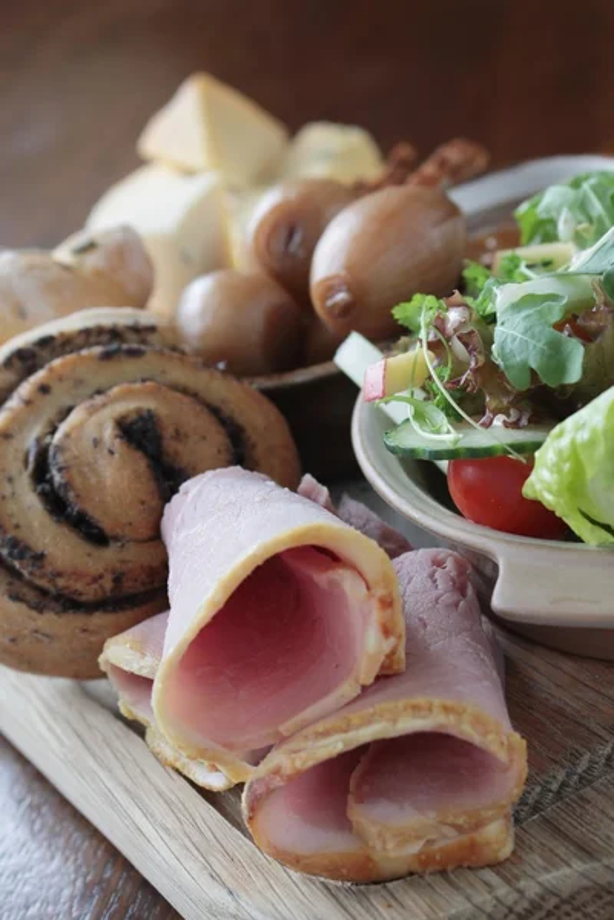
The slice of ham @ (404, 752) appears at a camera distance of 0.378 m.
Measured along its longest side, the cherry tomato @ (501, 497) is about 0.030 m.
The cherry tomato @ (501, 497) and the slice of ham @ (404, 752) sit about 0.061 m from each other.
